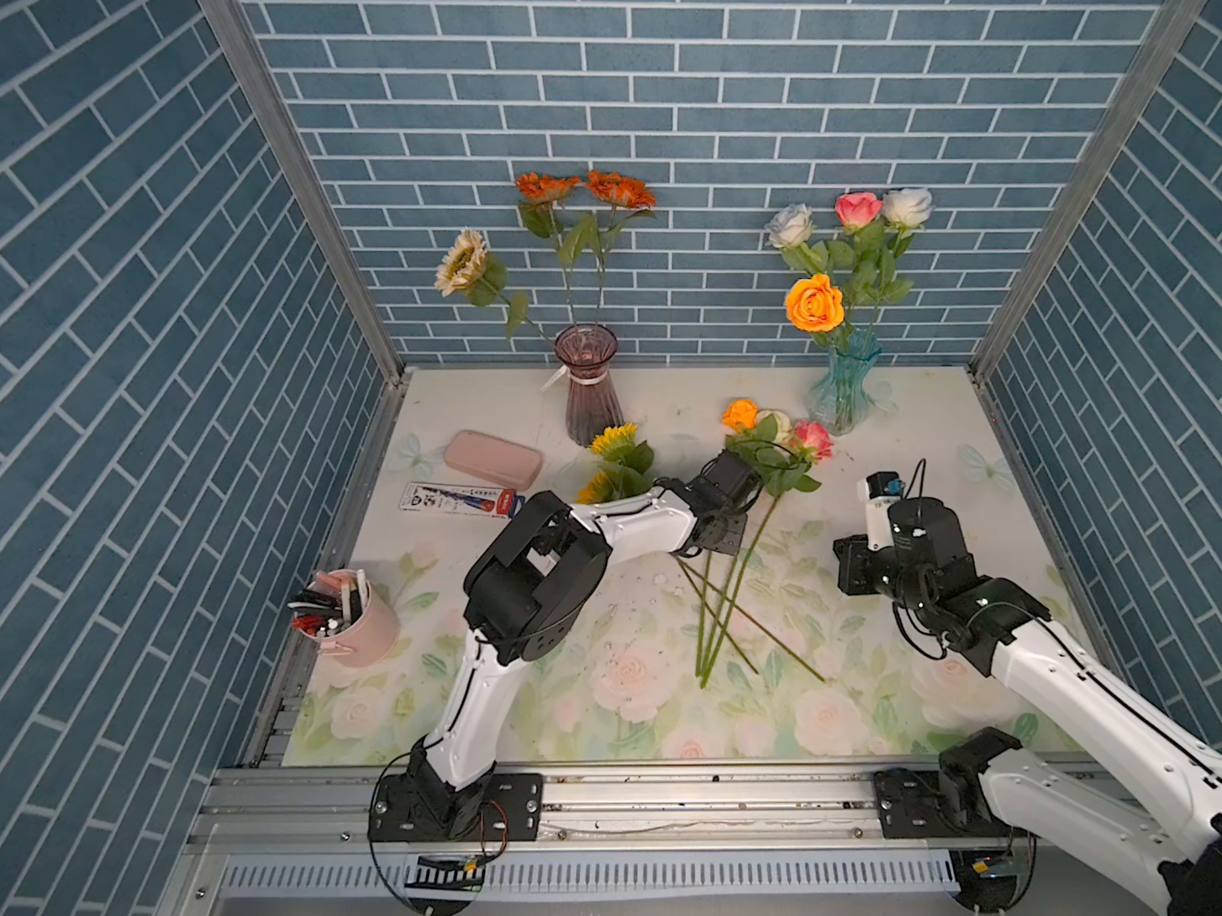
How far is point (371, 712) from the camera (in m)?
0.826
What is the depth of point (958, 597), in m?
0.605
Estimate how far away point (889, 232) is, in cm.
97.1
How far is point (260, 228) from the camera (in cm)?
87.1
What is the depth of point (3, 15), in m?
0.518
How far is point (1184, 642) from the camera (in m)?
0.798
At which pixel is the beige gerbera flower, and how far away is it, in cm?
(466, 269), 76.6 cm
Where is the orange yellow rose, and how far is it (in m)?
(813, 303), 0.827 m
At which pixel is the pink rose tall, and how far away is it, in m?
(860, 210), 0.952 m
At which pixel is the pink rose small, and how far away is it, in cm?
(812, 442), 106.7 cm
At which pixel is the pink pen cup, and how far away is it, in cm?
(356, 621), 79.0 cm
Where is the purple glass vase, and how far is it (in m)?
(588, 349), 1.011 m
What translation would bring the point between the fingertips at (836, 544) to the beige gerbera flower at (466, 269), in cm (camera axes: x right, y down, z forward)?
-47.9, -35.5, -7.3
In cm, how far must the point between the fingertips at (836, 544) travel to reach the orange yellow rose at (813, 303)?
32.6
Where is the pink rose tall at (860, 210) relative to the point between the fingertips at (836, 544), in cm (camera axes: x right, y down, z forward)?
6.7, -49.1, 11.3
